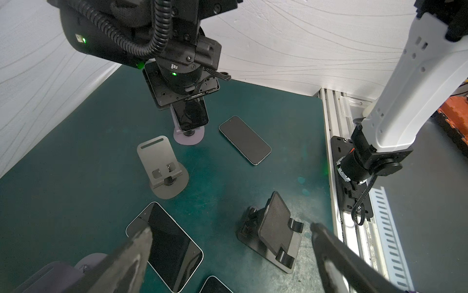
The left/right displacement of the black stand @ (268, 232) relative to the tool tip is 2.1 in to the right.
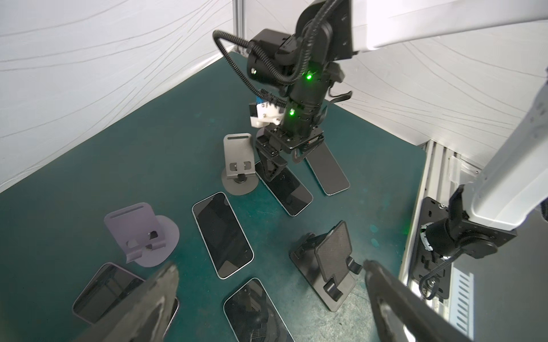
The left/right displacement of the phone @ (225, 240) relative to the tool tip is 3.5 in to the left.
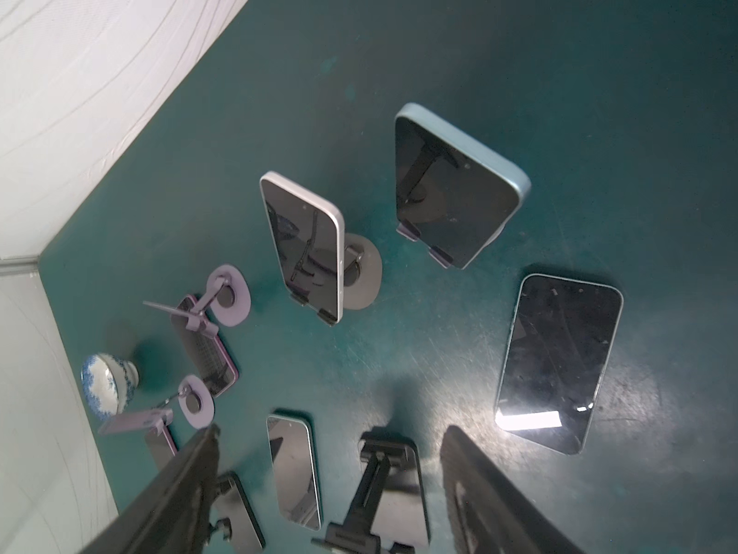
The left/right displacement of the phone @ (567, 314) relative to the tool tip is 8.3 in to the right.
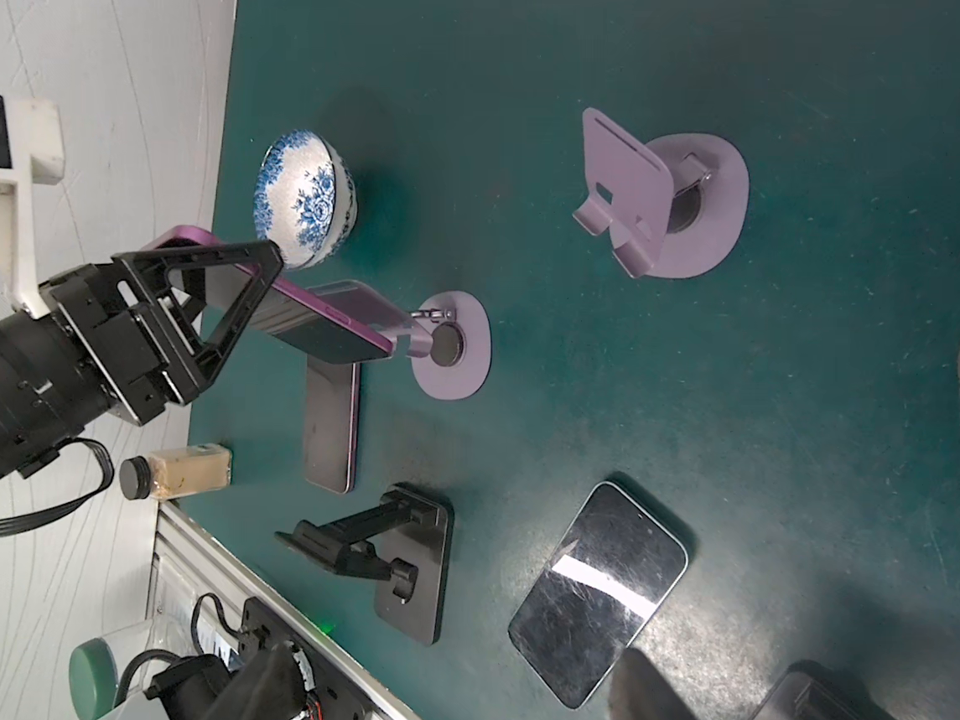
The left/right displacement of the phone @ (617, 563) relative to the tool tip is 4.6 in to the right.
